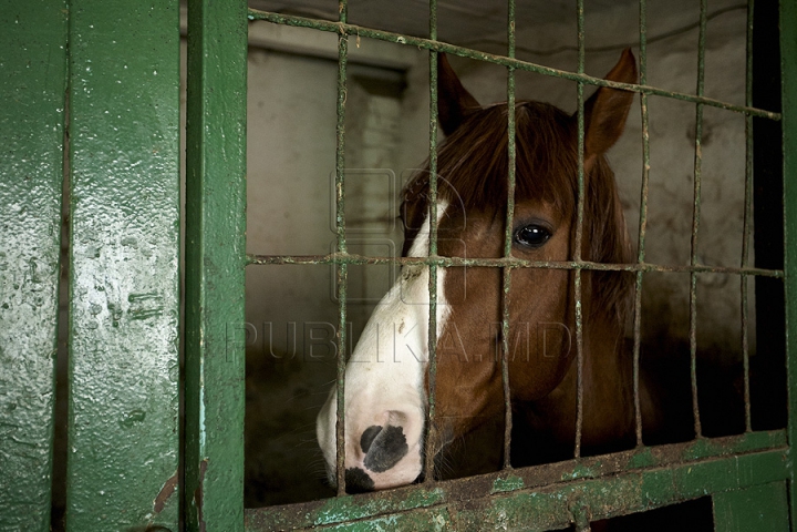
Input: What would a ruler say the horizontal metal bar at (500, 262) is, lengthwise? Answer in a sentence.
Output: Judging from the image, the horizontal metal bar at (500, 262) is about 780 mm long.
